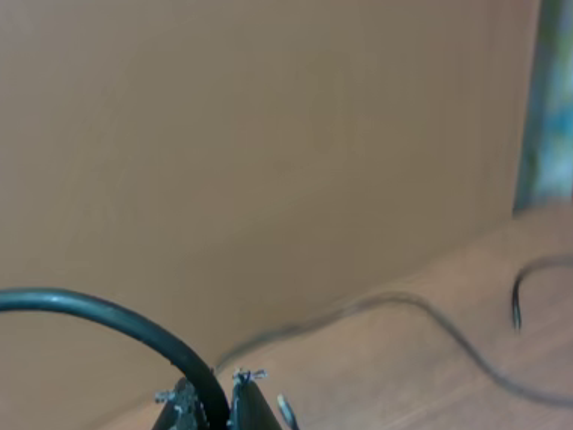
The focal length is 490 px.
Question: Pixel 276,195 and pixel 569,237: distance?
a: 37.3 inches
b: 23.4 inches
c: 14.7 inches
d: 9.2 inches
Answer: c

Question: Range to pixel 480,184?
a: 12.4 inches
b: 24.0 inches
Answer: b

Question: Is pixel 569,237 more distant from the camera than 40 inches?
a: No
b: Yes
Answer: a

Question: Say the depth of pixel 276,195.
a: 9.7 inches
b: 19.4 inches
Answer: b

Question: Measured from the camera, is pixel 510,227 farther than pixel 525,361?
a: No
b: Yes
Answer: b

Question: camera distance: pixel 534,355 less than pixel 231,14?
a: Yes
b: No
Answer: b

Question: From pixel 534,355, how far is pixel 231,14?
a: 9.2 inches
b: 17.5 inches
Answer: b

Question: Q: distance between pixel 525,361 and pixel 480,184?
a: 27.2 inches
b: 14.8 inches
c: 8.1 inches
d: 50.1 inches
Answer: c

